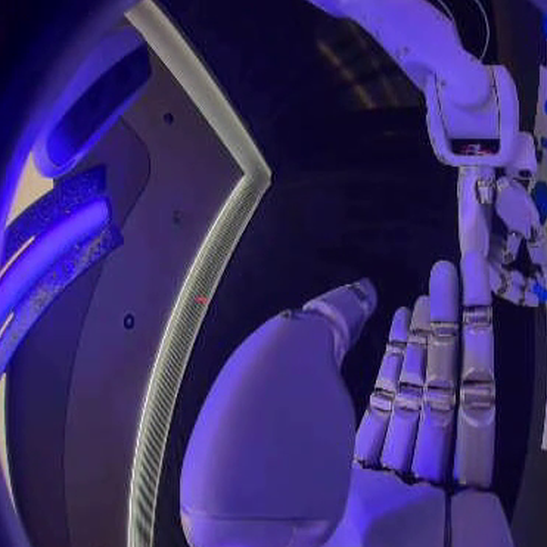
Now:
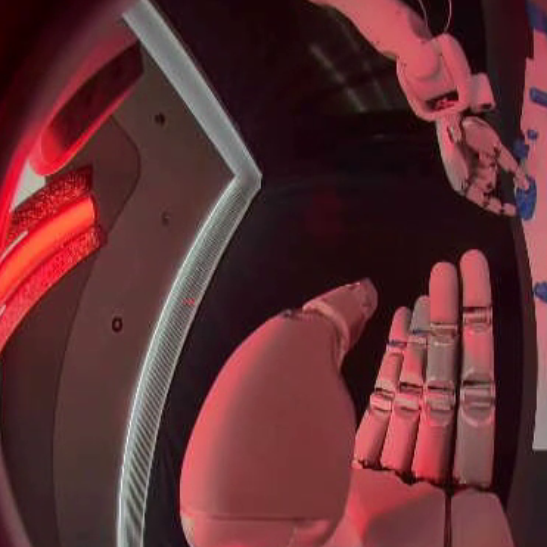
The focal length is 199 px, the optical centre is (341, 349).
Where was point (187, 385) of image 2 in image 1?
[199, 382]
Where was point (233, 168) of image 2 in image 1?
[243, 166]
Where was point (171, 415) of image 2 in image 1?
[182, 411]
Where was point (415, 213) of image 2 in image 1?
[425, 212]
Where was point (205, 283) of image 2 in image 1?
[216, 281]
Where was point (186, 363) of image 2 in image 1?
[197, 360]
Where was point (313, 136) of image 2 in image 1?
[322, 134]
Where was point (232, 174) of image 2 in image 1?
[241, 172]
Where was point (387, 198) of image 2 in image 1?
[397, 197]
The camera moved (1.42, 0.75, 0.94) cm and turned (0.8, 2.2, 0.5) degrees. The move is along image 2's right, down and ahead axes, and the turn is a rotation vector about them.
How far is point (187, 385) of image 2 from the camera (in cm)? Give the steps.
In image 1: (199, 382)
Lens distortion: too large to triangulate
Estimated depth ≈ 92.9 cm
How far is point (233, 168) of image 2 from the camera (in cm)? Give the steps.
In image 1: (243, 166)
Lens distortion: too large to triangulate
Estimated depth ≈ 136.8 cm
